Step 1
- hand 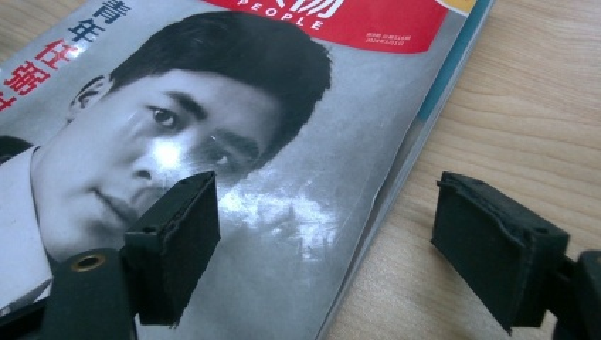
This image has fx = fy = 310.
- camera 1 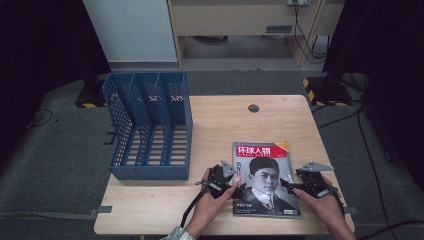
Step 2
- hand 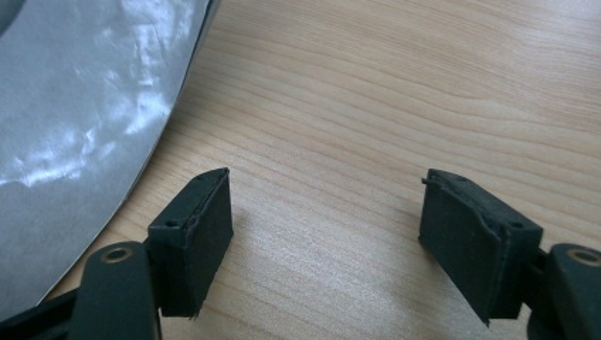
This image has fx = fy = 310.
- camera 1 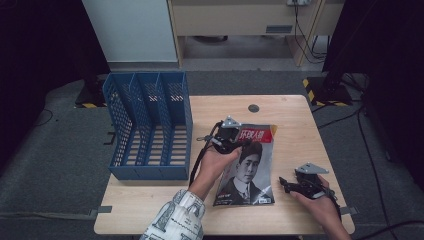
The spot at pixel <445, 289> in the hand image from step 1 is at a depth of ten centimetres.
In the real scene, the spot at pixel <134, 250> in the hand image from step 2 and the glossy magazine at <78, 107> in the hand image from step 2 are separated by ten centimetres, point to point.
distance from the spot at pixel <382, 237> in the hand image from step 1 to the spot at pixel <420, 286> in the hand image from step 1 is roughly two centimetres
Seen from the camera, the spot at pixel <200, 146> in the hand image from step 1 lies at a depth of thirteen centimetres.
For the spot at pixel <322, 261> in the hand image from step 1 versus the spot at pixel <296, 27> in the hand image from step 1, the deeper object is the spot at pixel <296, 27> in the hand image from step 1.
